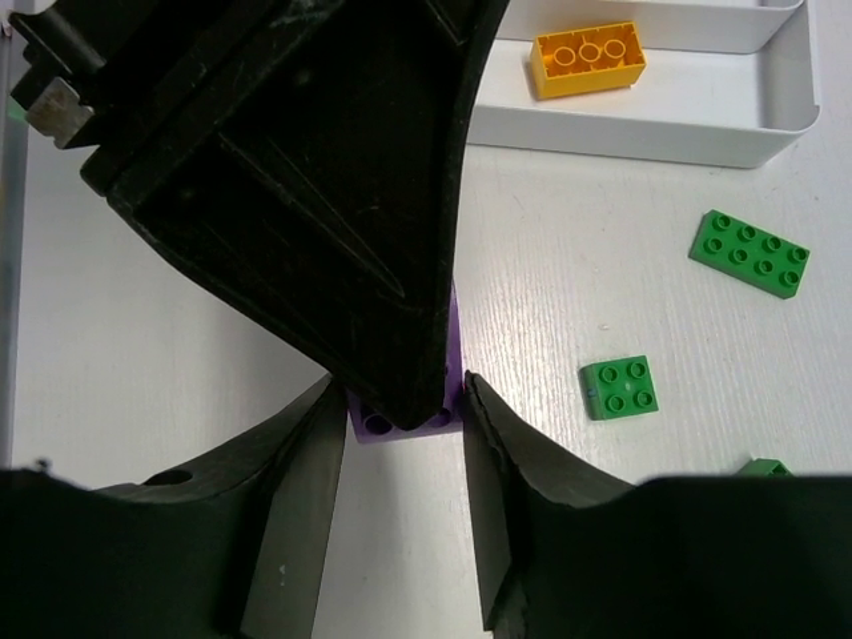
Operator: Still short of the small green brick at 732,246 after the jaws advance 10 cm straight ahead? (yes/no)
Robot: Yes
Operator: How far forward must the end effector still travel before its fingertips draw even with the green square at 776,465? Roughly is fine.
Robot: Approx. 4 cm
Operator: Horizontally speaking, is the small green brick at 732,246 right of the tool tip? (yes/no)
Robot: Yes
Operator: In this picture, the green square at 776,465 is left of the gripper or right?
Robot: Right
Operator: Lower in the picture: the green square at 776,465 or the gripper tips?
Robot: The green square at 776,465
